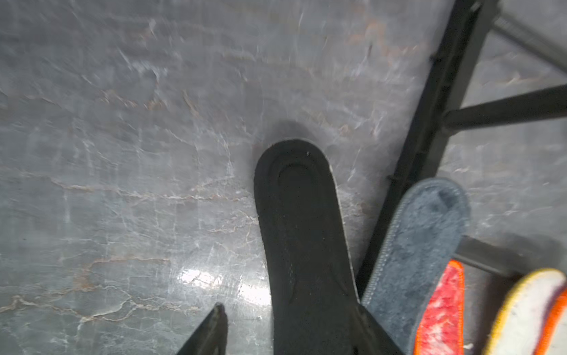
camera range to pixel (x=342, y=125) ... 19.8 centimetres
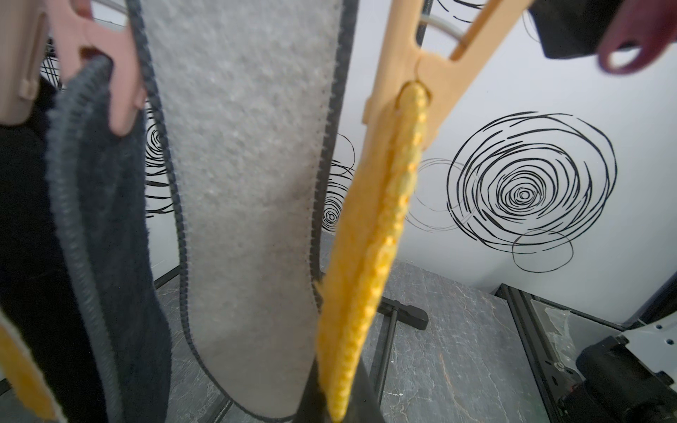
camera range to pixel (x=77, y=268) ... 8.8 centimetres
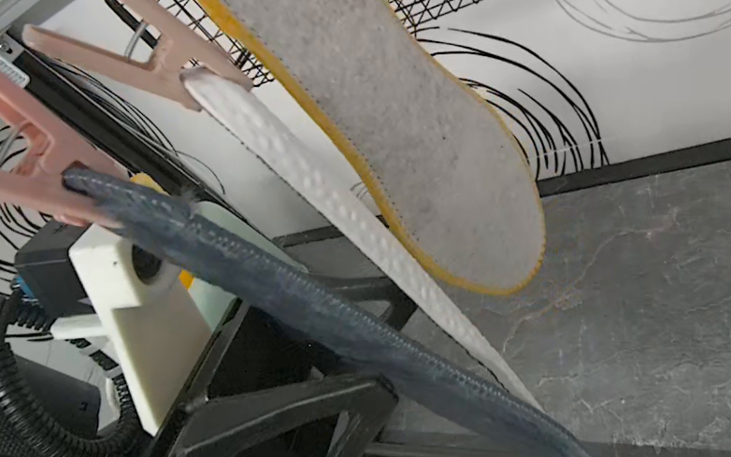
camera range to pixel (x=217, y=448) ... 23.0 centimetres
